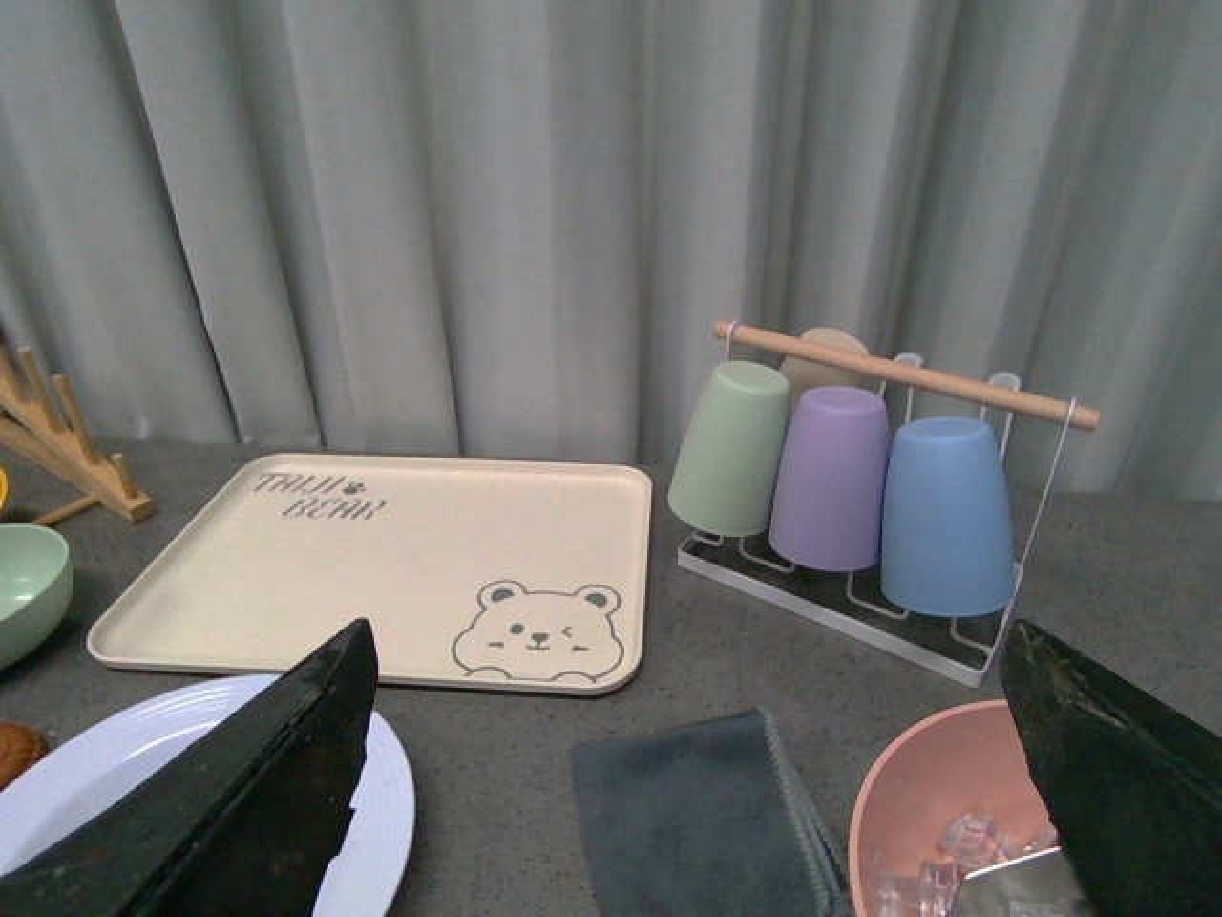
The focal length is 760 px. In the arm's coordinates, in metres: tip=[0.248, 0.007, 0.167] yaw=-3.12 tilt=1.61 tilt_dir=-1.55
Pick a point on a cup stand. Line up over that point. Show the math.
Cup stand: at (898, 373)
Spot straight below the gripper: below the image
Error right in the image ≈ 0.172 m
Error up in the image ≈ 0.383 m
Image right, in the arm's axes = (cos(yaw), sin(yaw)) = (cos(-3.12), sin(-3.12)) = (-1.000, -0.022)
Image up, in the arm's axes = (-sin(yaw), cos(yaw)) = (0.022, -1.000)
Move = error right * image right + error up * image up = 0.172 * (-1.000, -0.022) + 0.383 * (0.022, -1.000) = (-0.164, -0.387) m
Goal = tip + move = (0.248, 0.007) + (-0.164, -0.387) = (0.084, -0.380) m
Length of the move = sqrt((-0.164)^2 + (-0.387)^2) = 0.420 m
Lined up before the move (within 0.02 m)? 0.420 >= 0.02, so no
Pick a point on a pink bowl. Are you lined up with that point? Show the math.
Pink bowl: at (917, 805)
Spot straight below the gripper: below the image
Error right in the image ≈ 0.125 m
Error up in the image ≈ 0.157 m
Image right, in the arm's axes = (cos(yaw), sin(yaw)) = (cos(-3.12), sin(-3.12)) = (-1.000, -0.022)
Image up, in the arm's axes = (-sin(yaw), cos(yaw)) = (0.022, -1.000)
Move = error right * image right + error up * image up = 0.125 * (-1.000, -0.022) + 0.157 * (0.022, -1.000) = (-0.122, -0.160) m
Goal = tip + move = (0.248, 0.007) + (-0.122, -0.160) = (0.126, -0.153) m
Length of the move = sqrt((-0.122)^2 + (-0.160)^2) = 0.201 m
Lined up (within 0.02 m)? 0.201 >= 0.02, so no
